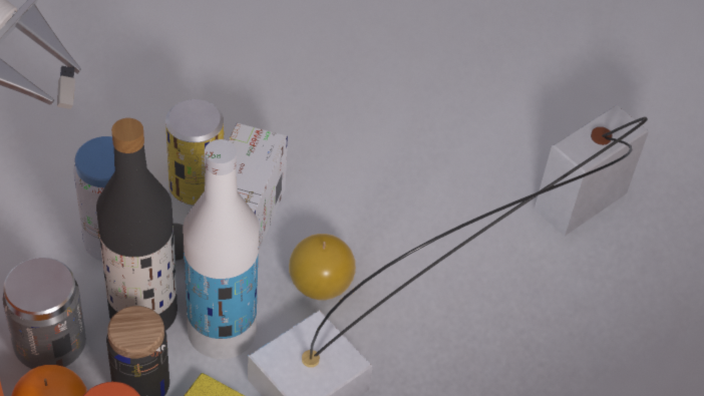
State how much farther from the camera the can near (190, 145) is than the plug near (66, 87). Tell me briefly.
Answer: 0.27 metres.
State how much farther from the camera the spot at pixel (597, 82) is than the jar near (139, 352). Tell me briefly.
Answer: 0.44 metres.
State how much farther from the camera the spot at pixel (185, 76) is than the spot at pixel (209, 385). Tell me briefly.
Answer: 0.32 metres.
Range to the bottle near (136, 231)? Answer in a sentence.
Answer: I'd estimate 1.32 metres.
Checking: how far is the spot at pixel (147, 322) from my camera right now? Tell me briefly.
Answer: 1.35 metres.
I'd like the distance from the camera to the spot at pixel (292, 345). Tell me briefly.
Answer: Somewhere near 1.41 metres.
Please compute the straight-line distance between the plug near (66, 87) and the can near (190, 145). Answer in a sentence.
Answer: I'd say 0.29 metres.
